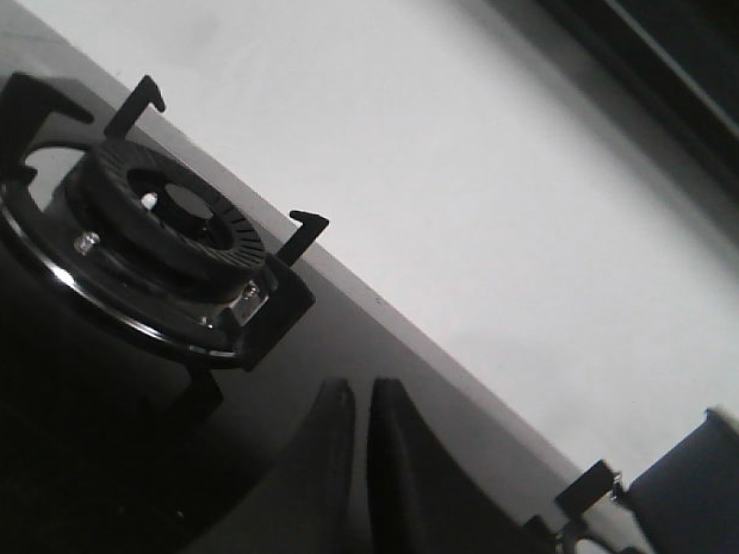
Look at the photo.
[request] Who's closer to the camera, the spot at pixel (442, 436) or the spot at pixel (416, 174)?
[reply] The spot at pixel (442, 436).
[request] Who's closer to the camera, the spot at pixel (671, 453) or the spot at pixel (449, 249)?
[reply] The spot at pixel (671, 453).
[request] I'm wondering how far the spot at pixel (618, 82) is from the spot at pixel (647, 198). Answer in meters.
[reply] About 0.120 meters.
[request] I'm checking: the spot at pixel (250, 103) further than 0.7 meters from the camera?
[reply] No.
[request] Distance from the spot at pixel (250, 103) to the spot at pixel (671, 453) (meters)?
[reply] About 0.453 meters.
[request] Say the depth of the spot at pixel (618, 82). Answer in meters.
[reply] About 0.553 meters.
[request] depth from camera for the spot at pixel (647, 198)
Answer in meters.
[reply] About 0.591 meters.
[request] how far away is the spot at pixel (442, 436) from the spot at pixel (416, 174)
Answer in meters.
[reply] About 0.264 meters.
